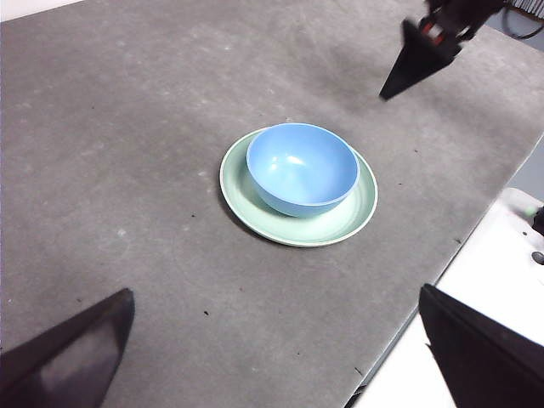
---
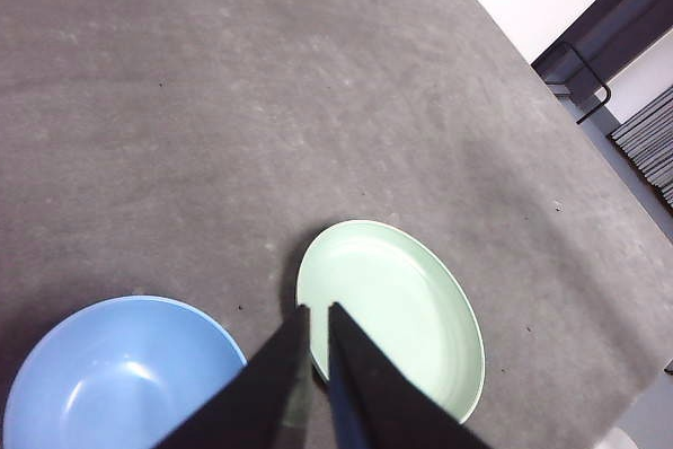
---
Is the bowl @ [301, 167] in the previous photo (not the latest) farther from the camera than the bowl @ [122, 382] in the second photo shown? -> yes
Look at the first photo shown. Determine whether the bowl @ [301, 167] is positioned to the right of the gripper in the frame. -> yes
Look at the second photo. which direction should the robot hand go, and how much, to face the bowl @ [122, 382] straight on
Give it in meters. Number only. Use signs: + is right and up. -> (-0.131, -0.161)
